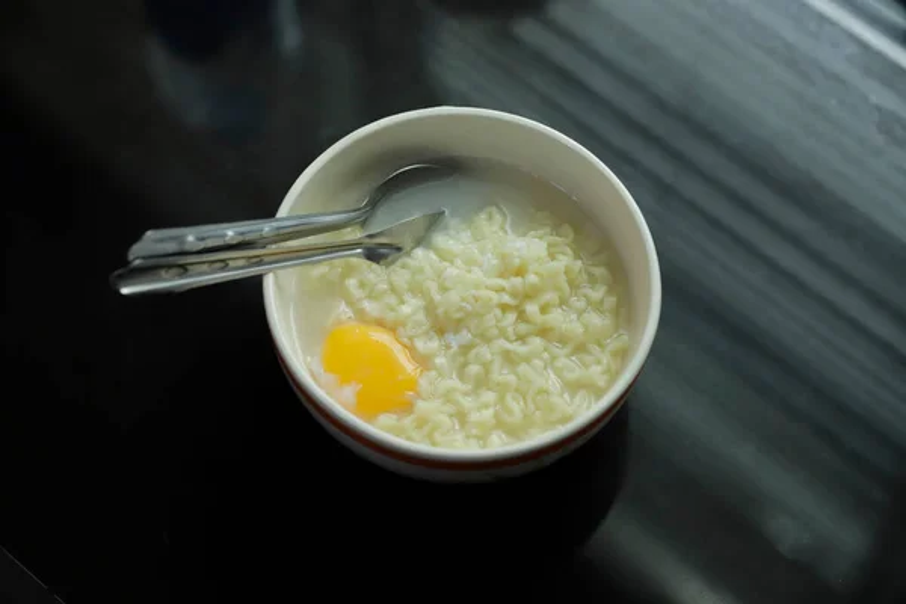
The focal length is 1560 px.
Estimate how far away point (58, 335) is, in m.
0.71
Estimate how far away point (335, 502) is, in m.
0.67
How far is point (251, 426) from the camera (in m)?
0.69
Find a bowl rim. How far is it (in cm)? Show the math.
Pixel: (480, 453)
Opposite edges: (266, 275), (650, 345)
Size in pixels = sqrt((650 - 266)**2 + (345 - 275)**2) = 390 px
Physical size ~ 15.2 cm
Distance from the camera = focal length * physical size / size in pixels = 1560 * 15.2 / 390 = 60.8 cm
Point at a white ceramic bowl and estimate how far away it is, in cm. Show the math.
Pixel: (485, 144)
Opposite edges: (446, 479), (485, 110)
Size in pixels = sqrt((485 - 446)**2 + (479 - 110)**2) = 371 px
Physical size ~ 16.3 cm
Distance from the camera = focal length * physical size / size in pixels = 1560 * 16.3 / 371 = 68.5 cm
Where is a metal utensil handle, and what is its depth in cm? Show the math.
Pixel: (231, 269)
Opposite edges: (110, 281), (400, 248)
Size in pixels = sqrt((400 - 110)**2 + (281 - 248)**2) = 292 px
Physical size ~ 11.3 cm
Distance from the camera = focal length * physical size / size in pixels = 1560 * 11.3 / 292 = 60.4 cm
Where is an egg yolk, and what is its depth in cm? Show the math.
Pixel: (372, 367)
Opposite edges: (331, 331), (411, 403)
Size in pixels = sqrt((411 - 331)**2 + (403 - 331)**2) = 108 px
Physical size ~ 4.6 cm
Distance from the camera = focal length * physical size / size in pixels = 1560 * 4.6 / 108 = 66.4 cm
